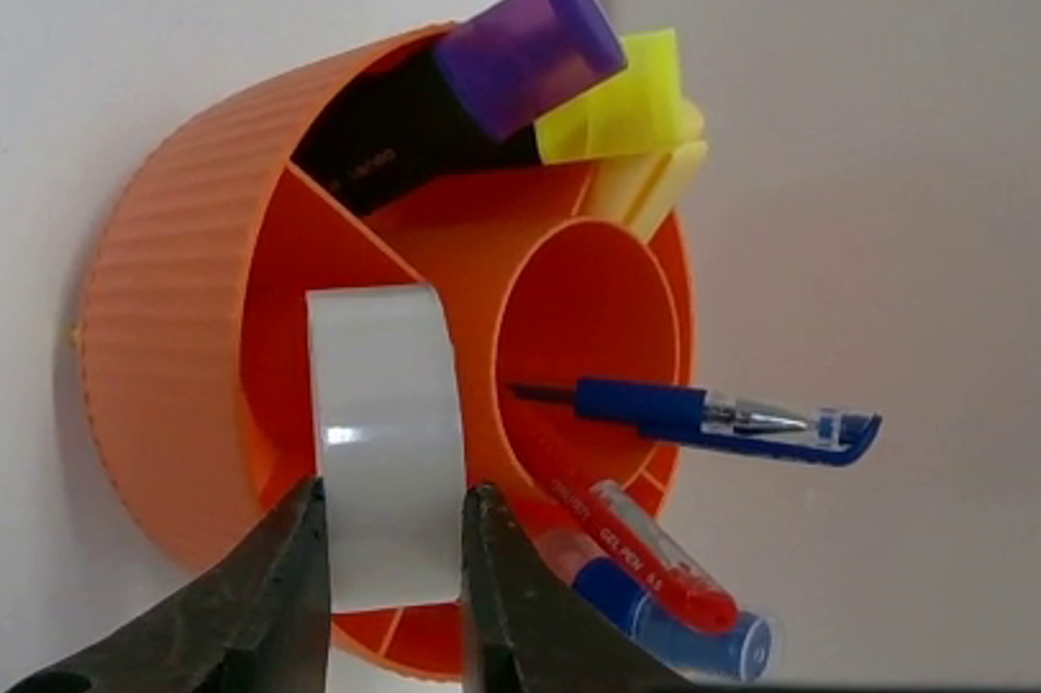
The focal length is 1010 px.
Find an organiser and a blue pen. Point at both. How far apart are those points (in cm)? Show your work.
Organiser: pixel (221, 232), depth ≈ 19.3 cm
Blue pen: pixel (711, 419), depth ≈ 22.0 cm
Gap in the image plane ≈ 10.8 cm
Depth gap = 22.0 − 19.3 = 2.7 cm
Straight-line distance = √(gap in the image plane² + depth gap²) = √(10.8² + 2.7²) = 11.1 cm
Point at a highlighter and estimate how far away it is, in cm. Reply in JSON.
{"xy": [416, 121], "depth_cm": 21.9}
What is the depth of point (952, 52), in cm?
29.4
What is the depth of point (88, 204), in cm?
26.0
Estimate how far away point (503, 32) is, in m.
0.203
